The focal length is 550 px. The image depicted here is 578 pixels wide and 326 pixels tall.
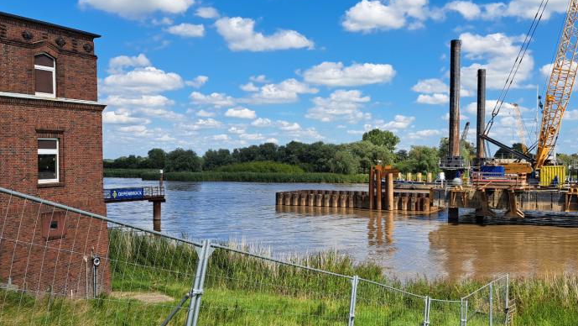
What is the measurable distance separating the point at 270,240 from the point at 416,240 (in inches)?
355

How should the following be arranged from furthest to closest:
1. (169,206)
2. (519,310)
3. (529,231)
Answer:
(169,206) → (529,231) → (519,310)

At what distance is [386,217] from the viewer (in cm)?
4650

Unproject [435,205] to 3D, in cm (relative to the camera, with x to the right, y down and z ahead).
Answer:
(1070, 309, 3917)

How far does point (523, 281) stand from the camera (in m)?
16.6

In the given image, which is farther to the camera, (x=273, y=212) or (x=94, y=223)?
(x=273, y=212)

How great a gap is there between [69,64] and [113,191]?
1438 cm

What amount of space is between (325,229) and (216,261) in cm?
2183

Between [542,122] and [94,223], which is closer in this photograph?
[94,223]

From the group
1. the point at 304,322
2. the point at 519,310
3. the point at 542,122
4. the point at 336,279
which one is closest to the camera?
the point at 304,322

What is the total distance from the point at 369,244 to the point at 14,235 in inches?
783

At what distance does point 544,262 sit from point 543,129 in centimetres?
2575

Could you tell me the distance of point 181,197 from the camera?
241 ft

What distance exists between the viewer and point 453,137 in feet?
146

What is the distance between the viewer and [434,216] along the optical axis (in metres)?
47.9

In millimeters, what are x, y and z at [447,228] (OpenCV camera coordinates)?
(11558, 4805, 39088)

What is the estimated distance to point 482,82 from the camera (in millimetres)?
50501

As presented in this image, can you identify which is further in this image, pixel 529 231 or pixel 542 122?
pixel 542 122

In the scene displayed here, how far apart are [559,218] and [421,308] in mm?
36292

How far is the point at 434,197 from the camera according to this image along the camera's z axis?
130 feet

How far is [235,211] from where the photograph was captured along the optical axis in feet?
172

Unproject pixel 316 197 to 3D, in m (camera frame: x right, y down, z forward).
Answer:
(2.86, 3.58, 55.68)

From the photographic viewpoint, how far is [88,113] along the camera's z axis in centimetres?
1971
